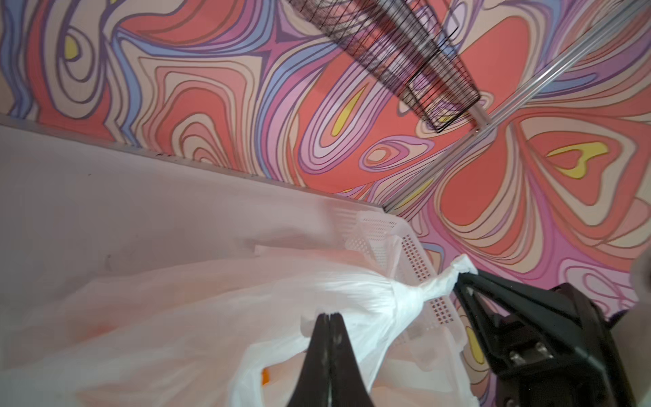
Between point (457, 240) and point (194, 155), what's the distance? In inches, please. 32.2
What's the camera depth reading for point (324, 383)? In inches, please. 2.5
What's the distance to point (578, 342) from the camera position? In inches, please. 5.8
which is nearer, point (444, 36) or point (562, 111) point (444, 36)
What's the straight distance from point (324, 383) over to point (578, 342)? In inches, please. 7.4
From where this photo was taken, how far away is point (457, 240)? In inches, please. 30.3
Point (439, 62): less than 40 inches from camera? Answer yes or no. Yes
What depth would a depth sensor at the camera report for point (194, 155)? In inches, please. 20.7
